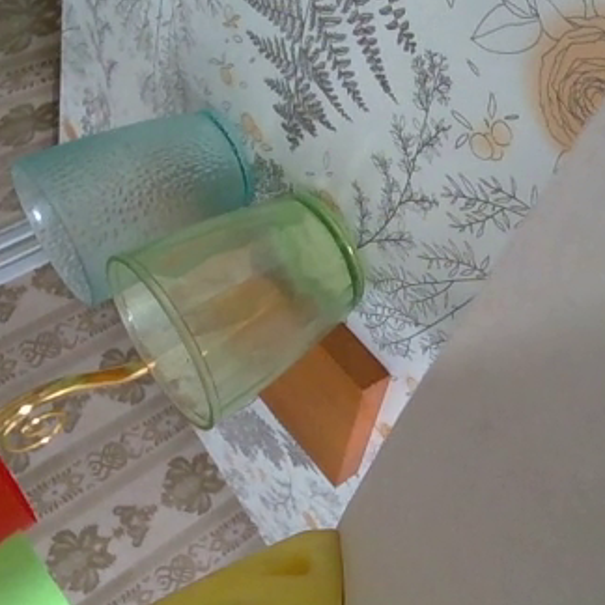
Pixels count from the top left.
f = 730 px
Looking at this image, is the teal tumbler located at (101, 195) placed to the right or the left of the green tumbler located at (226, 301)?
a. left
b. right
Answer: a. left
For the green tumbler located at (226, 301) to reach the teal tumbler located at (101, 195), which vertical direction in the image does it need to move?
a. up
b. down
Answer: a. up
Estimate the width of the green tumbler located at (226, 301): is it below 20 cm?
a. No
b. Yes
Answer: b. Yes
